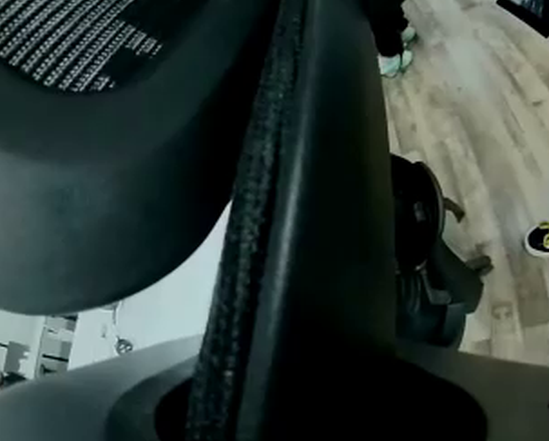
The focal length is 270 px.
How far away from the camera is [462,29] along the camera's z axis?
1045 mm

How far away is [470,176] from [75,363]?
1823 millimetres

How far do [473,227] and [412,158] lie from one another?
1.322ft

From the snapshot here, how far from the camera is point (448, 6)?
1.130m

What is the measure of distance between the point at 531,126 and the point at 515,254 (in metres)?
0.511

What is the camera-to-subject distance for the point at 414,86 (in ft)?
3.875

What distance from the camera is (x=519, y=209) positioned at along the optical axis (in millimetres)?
767

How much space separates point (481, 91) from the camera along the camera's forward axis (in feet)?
3.083

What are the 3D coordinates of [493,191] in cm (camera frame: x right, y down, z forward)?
(81.3, -9.2, 84.4)

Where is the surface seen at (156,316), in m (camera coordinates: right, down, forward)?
(-0.278, 0.231, 0.616)

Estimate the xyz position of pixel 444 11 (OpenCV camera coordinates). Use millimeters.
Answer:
(976, -1177, 1140)

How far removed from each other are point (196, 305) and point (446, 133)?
1156 millimetres

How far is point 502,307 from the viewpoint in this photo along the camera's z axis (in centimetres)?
73.0

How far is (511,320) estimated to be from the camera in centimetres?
70.0

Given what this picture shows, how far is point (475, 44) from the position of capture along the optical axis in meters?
0.988

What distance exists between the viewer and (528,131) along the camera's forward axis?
30.70 inches
